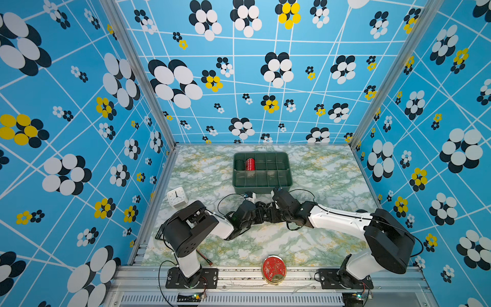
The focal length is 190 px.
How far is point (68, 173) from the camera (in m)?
0.569
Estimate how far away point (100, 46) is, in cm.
66.3
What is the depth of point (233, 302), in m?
0.710
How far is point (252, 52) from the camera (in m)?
0.847
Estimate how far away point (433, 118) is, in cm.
71.7
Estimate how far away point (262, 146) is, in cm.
121.7
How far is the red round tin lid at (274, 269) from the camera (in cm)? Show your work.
Real size ≈ 10.0 cm
Endpoints: (262, 269), (287, 269)
Apparent size = 287 - 262 = 25 px
Depth = focal length · real size / apparent size = 190 · 10.0 / 25 = 76.0 cm
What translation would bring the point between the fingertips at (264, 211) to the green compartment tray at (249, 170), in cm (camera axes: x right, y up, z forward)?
-7.2, 19.7, 10.8
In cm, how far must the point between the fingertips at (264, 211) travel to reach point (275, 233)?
11.0
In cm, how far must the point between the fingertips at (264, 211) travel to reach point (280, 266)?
24.9
